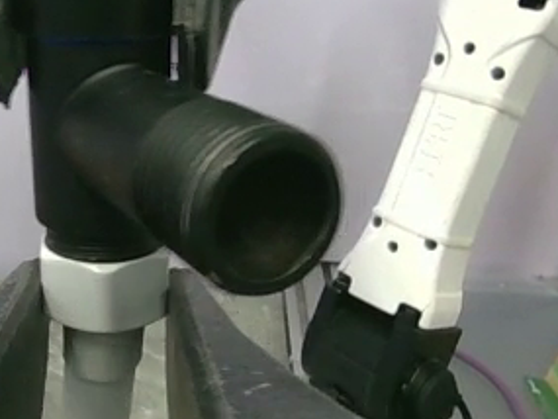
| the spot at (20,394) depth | 4 in |
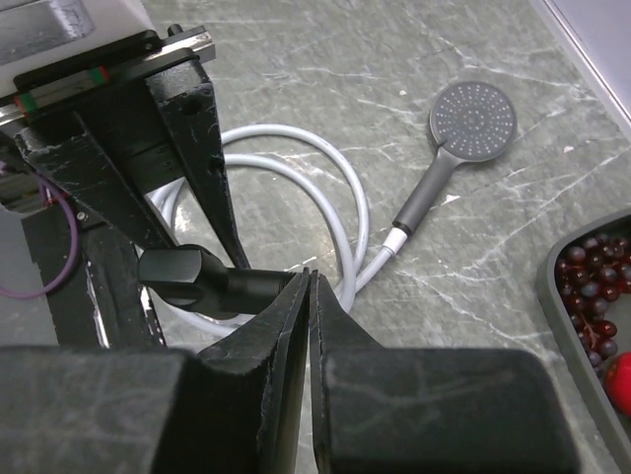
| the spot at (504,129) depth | 21 in |
